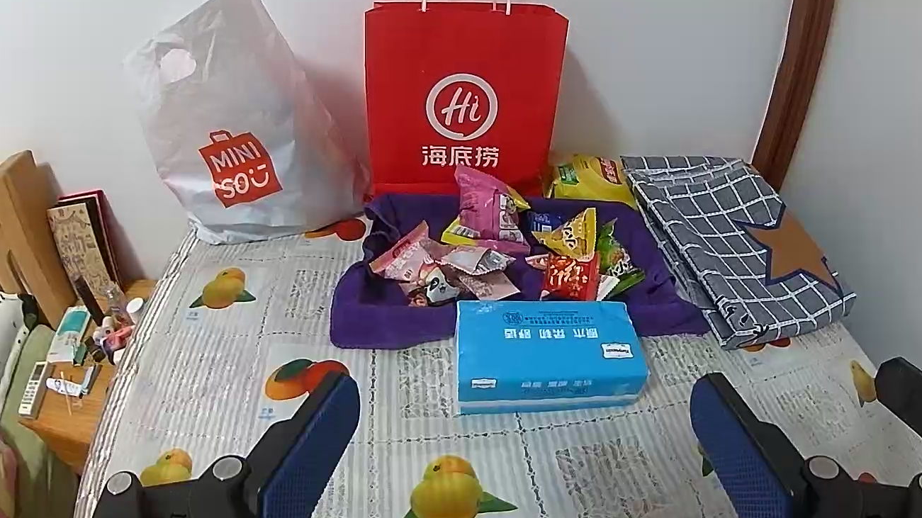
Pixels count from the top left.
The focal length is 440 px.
How far is the white bag near (x=242, y=139) located from the purple cloth near (x=373, y=315)? A rough figure will do. 0.25 m.
Set the gripper width for the white logo near (x=463, y=108): how wide is it? A rough figure will do. 0.08 m.
Depth-wise, which is further back, the white logo near (x=463, y=108) or the white bag near (x=242, y=139)? The white logo.
Where along the depth axis is the yellow crisp bag near (x=581, y=178), counting from the camera? A rough figure will do. 0.61 m.
